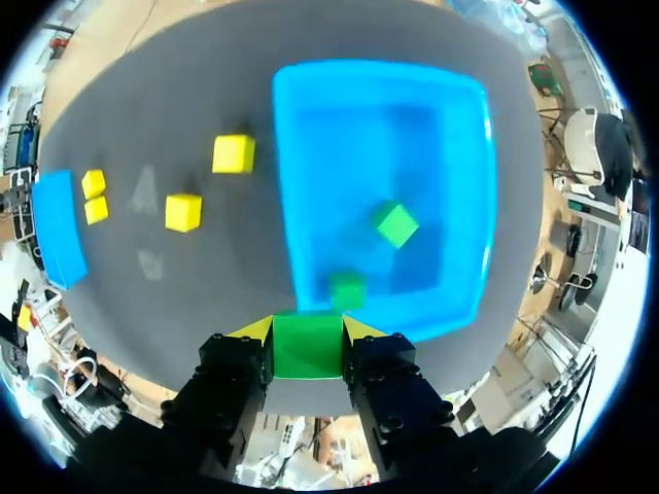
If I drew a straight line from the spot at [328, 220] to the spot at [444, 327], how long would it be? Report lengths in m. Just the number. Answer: 0.156
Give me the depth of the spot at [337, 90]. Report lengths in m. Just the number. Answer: 0.139
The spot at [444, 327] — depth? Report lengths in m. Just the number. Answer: 0.170
